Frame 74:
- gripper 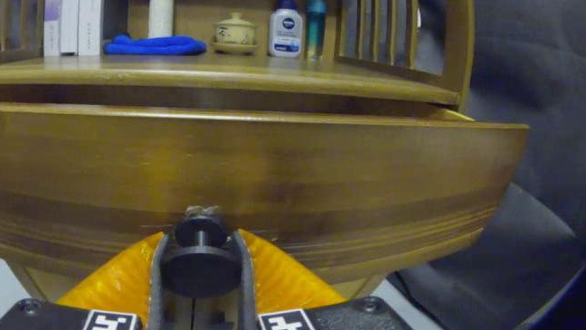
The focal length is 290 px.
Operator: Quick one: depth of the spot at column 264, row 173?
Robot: 156 mm
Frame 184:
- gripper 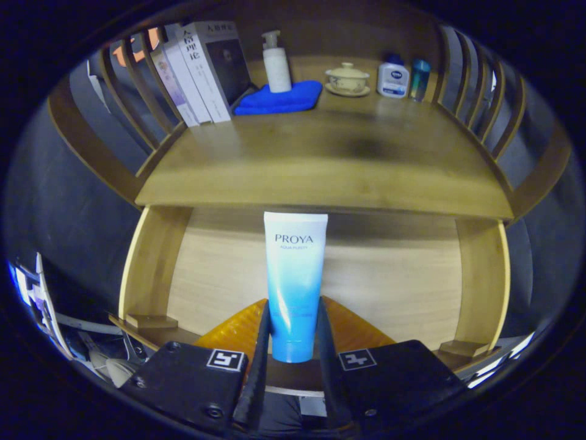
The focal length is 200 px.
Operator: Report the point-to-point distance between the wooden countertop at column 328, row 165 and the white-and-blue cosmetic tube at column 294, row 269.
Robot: 142 mm
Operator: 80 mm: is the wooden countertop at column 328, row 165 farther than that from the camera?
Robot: yep
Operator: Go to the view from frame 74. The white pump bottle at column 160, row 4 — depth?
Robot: 428 mm
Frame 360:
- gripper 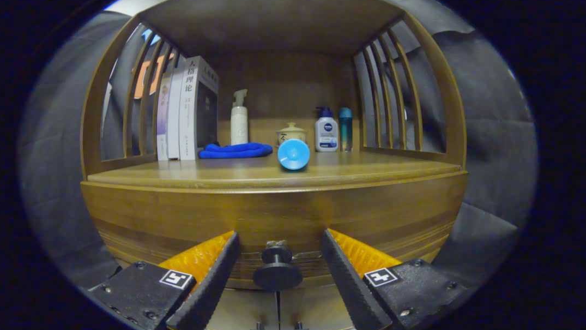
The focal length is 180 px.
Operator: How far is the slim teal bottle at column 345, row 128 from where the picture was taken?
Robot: 511 mm
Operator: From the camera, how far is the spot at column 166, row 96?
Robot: 301 mm
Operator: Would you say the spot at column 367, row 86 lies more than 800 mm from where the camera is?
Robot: nope
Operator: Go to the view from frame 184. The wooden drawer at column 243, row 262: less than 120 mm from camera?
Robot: nope
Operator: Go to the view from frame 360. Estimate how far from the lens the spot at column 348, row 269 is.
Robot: 86 mm
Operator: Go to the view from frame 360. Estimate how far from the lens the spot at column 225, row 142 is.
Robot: 510 mm
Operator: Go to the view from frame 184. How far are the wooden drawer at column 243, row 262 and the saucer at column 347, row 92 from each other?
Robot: 391 mm
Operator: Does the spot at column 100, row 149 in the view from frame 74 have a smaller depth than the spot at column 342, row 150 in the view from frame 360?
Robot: yep
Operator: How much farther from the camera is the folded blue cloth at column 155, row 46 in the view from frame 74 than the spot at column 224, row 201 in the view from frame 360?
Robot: 256 mm
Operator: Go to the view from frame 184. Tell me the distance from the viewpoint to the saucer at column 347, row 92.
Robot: 281 mm
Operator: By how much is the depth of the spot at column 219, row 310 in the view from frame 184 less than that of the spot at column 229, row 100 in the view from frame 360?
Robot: 235 mm
